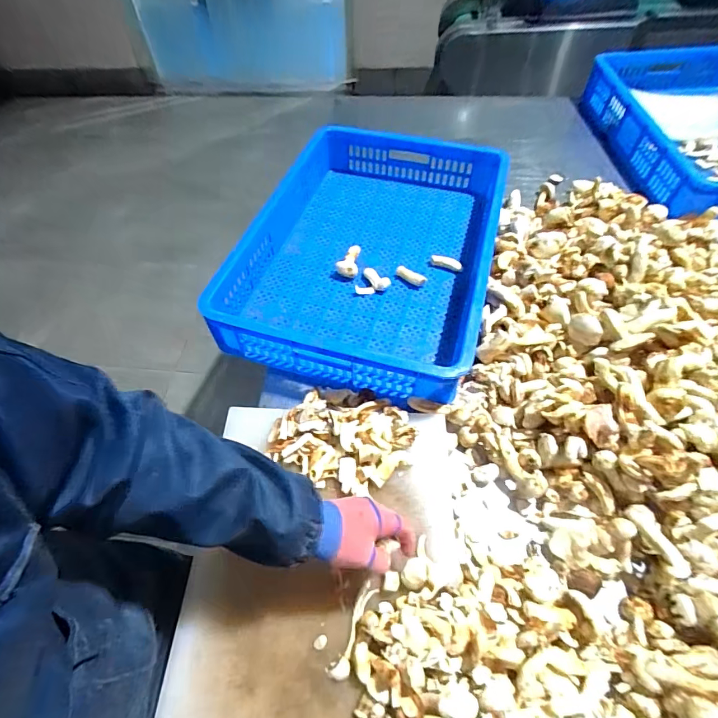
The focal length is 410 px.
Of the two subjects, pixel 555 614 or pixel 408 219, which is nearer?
pixel 555 614

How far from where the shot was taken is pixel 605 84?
3.257 ft

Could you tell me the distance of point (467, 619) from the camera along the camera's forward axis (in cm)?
43.5

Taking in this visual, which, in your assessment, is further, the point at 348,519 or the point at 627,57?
the point at 627,57

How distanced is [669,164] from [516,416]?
2.154ft

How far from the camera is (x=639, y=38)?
4.349 ft

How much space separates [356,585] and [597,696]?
262 mm

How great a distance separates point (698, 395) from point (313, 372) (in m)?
0.502

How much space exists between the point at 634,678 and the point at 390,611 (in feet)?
0.829

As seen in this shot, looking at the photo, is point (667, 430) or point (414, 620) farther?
point (667, 430)

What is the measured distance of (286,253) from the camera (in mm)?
799

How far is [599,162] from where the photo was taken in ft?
3.343

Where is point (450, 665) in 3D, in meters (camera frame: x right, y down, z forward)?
(0.089, 0.304, 0.406)

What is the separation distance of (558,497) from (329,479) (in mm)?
290

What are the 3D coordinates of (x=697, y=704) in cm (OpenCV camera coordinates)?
(30.7, 31.6, 38.4)

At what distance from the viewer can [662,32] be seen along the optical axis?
51.50 inches

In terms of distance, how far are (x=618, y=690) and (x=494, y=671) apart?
0.422 ft

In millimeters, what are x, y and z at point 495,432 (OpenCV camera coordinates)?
(185, 102, 569)

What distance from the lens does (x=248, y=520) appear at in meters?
0.352

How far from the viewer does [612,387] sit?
538 mm

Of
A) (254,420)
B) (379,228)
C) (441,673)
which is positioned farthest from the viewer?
(379,228)

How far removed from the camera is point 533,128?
1158mm

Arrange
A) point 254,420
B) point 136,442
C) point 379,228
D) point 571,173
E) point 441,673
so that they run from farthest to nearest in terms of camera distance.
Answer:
point 571,173 → point 379,228 → point 254,420 → point 441,673 → point 136,442
